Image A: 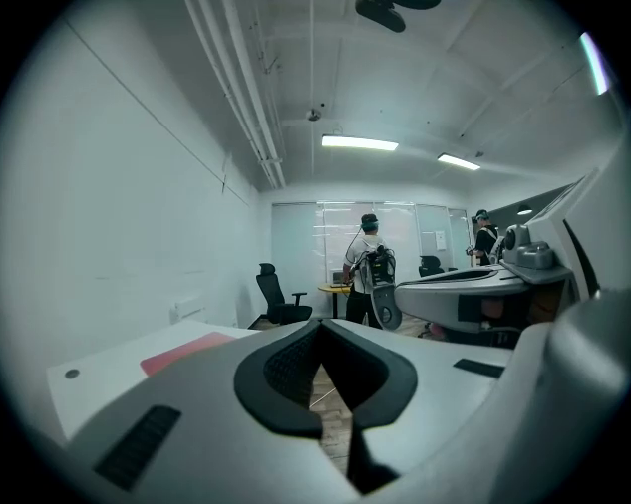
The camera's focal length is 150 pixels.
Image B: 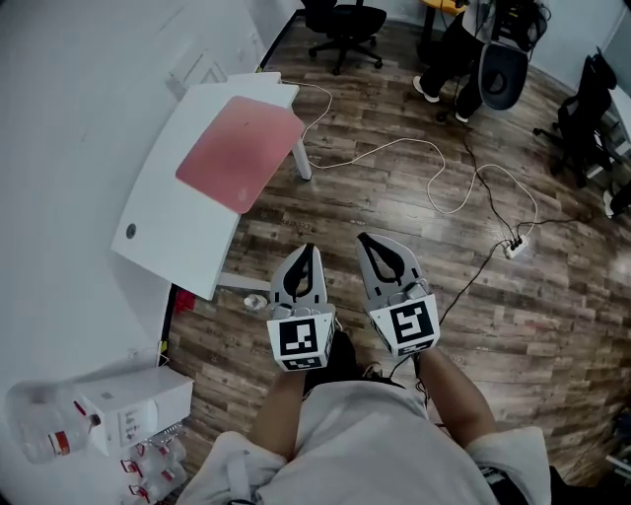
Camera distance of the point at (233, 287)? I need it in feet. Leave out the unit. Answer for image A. 5.9
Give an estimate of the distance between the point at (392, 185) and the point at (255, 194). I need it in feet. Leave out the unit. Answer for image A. 9.6
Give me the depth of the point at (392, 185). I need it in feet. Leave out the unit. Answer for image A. 9.8
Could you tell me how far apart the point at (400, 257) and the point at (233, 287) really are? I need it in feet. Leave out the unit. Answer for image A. 10.1
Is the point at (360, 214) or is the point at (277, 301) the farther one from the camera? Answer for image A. point at (360, 214)
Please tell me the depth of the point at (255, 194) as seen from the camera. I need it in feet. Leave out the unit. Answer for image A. 8.6
